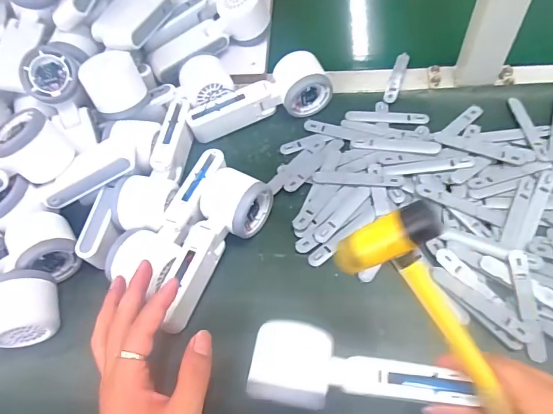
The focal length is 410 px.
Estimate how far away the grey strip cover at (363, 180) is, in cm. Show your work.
Edge pixels: (311, 176), (405, 181)
Physical size ~ 9.9 cm
Size in the image = sqrt((405 - 311)**2 + (181 - 176)**2) = 94 px
Distance = focal length * physical size / size in the image = 410 * 9.9 / 94 = 43.2 cm
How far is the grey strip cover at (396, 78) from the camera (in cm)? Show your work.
Edge pixels: (405, 52), (387, 104)
Physical size ~ 6.9 cm
Size in the image = sqrt((405 - 387)**2 + (104 - 52)**2) = 55 px
Distance = focal length * physical size / size in the image = 410 * 6.9 / 55 = 51.4 cm
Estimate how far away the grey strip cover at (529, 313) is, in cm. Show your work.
Edge pixels: (515, 249), (539, 363)
Physical size ~ 10.2 cm
Size in the image = sqrt((539 - 515)**2 + (363 - 249)**2) = 116 px
Distance = focal length * physical size / size in the image = 410 * 10.2 / 116 = 36.1 cm
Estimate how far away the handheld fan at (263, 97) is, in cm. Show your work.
Edge pixels: (199, 142), (324, 70)
Physical size ~ 16.9 cm
Size in the image = sqrt((324 - 199)**2 + (142 - 70)**2) = 144 px
Distance = focal length * physical size / size in the image = 410 * 16.9 / 144 = 48.1 cm
